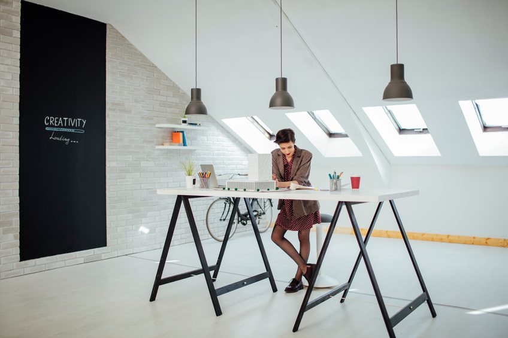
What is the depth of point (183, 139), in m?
6.17
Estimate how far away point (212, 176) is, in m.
3.79
